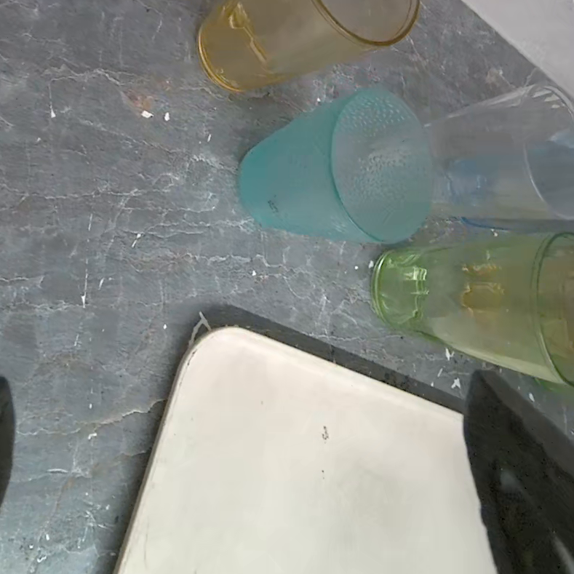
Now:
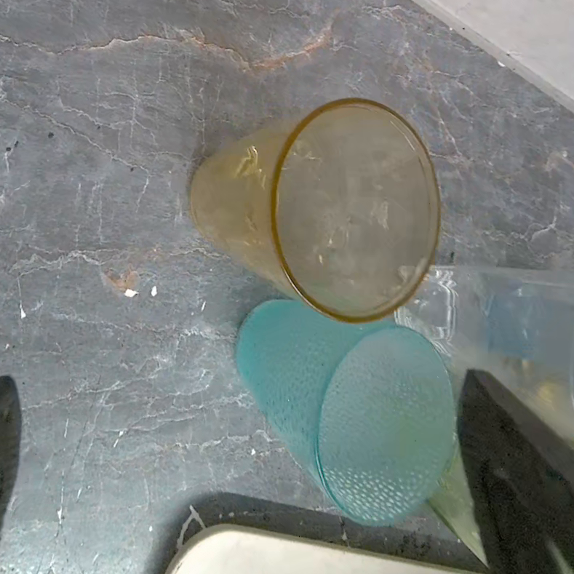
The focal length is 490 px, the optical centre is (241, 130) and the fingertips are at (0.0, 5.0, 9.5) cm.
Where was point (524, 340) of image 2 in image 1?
[484, 159]
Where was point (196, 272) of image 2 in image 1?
[202, 107]
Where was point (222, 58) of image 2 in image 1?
out of view
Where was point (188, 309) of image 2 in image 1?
[196, 138]
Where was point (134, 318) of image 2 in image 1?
[150, 136]
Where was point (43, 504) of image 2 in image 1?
[69, 286]
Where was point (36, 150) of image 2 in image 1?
out of view
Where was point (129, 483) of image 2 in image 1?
[145, 281]
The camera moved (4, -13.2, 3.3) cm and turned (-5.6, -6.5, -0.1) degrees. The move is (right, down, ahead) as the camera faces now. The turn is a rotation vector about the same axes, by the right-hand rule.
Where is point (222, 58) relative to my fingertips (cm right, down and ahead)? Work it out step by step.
Same point in image 1: out of view, so can't triangulate
Depth ≈ 32.9 cm
Right of the camera ≈ -1.2 cm
Down from the camera ≈ -4.5 cm
From the fingertips = (right, down, depth) - fingertips = (-1.2, -4.5, 32.9) - (0.0, 5.0, 9.5) = (-1.2, -9.5, 23.4) cm
Would closing now pinch that exact spot? no
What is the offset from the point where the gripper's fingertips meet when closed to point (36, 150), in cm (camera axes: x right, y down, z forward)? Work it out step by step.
Same point in image 1: out of view, so can't triangulate
Depth ≈ 27.7 cm
Right of the camera = (x - centre x) * depth / focal length = (36 - 241) * 27.7 / 490 = -11.6 cm
Down from the camera = (y - centre y) * depth / focal length = (150 - 130) * 27.7 / 490 = 1.1 cm
From the fingertips = (right, down, depth) - fingertips = (-11.6, 1.1, 27.7) - (0.0, 5.0, 9.5) = (-11.6, -3.9, 18.2) cm
Would closing now pinch that exact spot? no
